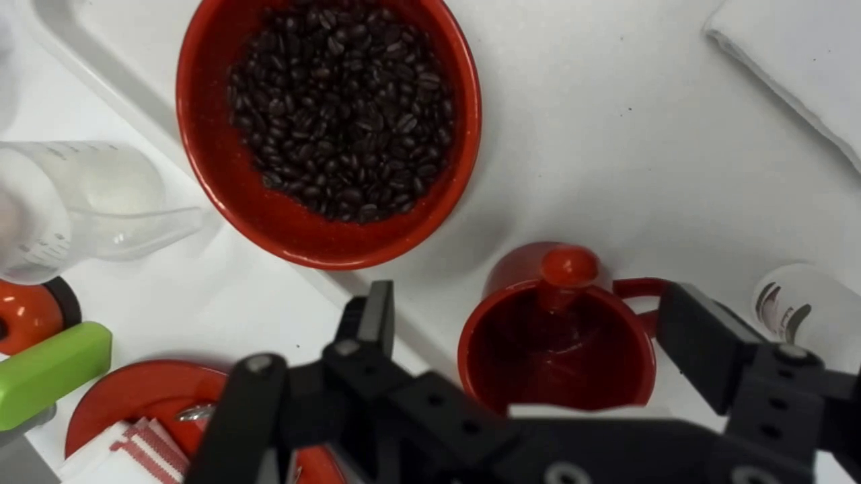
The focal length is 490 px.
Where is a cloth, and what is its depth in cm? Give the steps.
Position in the image: (132, 456)
Edge pixels: (77, 451), (180, 451)
Apparent span = 180 - 77 = 103 px
True span ≈ 7.4 cm
Distance from the camera = focal length * true span / apparent span = 490 * 7.4 / 103 = 35.2 cm
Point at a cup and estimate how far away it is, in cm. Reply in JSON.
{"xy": [548, 355], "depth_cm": 30.2}
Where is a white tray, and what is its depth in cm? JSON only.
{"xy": [650, 160], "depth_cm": 27.3}
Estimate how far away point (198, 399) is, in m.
0.37
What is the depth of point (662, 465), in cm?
8.5
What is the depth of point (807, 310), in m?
0.24
